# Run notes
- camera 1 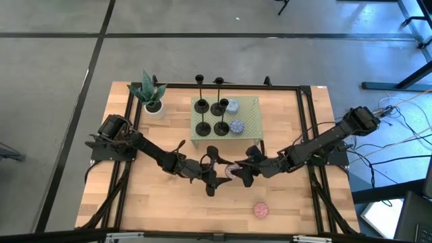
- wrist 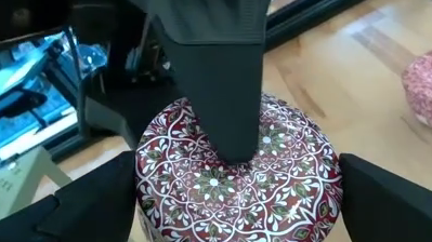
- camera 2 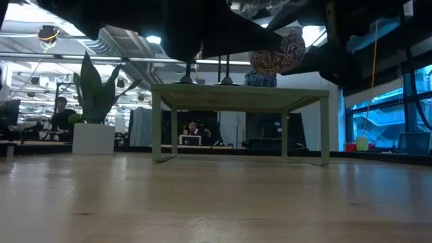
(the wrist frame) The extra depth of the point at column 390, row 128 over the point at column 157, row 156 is 19.7 cm.
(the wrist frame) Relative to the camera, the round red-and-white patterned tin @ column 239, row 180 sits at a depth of 9.6 cm.
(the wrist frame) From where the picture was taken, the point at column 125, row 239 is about 9.3 cm away.
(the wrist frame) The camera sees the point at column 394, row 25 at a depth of 40.2 cm.
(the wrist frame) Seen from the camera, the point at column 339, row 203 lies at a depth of 9.9 cm.
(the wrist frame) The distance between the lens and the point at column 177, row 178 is 9.5 cm.
